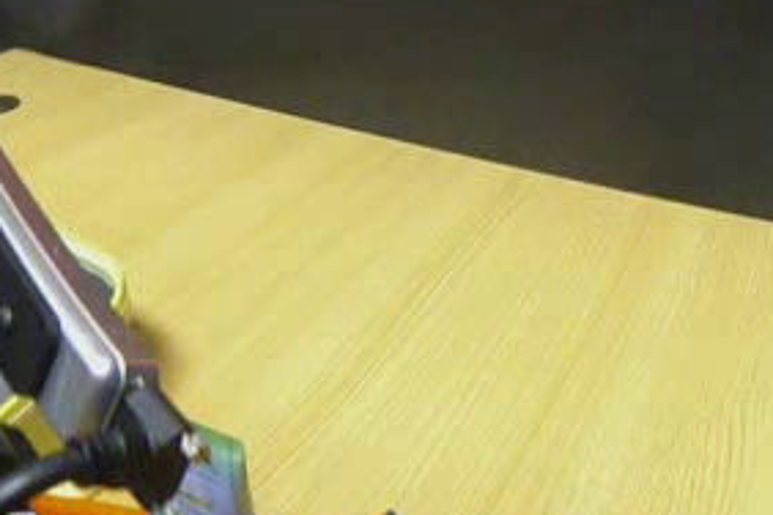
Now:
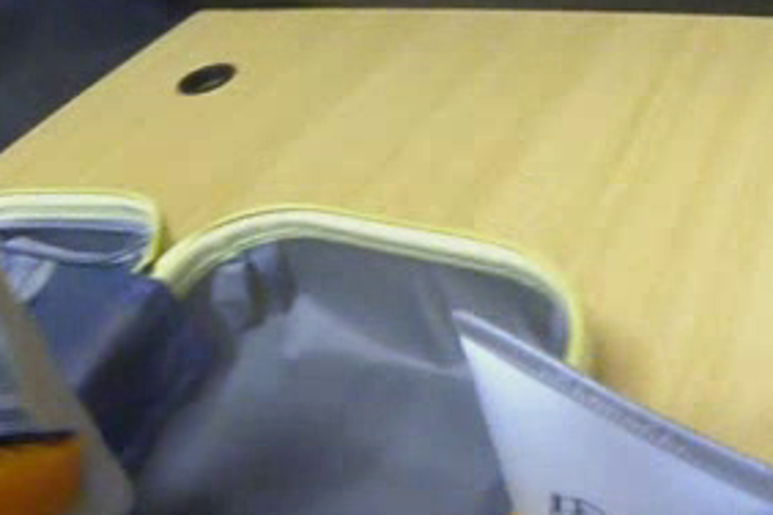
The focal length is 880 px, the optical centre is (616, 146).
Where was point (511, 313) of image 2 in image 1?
[95, 302]
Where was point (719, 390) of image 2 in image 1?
[230, 400]
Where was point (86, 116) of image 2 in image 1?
out of view
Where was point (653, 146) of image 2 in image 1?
[279, 226]
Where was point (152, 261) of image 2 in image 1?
out of view
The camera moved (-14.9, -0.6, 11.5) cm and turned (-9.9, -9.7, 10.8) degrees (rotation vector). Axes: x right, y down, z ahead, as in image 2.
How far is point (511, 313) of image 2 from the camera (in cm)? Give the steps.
Same point in image 1: (95, 302)
Lens distortion: too large to triangulate
Depth by eye ≈ 34.4 cm
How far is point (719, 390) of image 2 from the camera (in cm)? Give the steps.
Same point in image 1: (230, 400)
Lens distortion: too large to triangulate
Depth by eye ≈ 35.1 cm
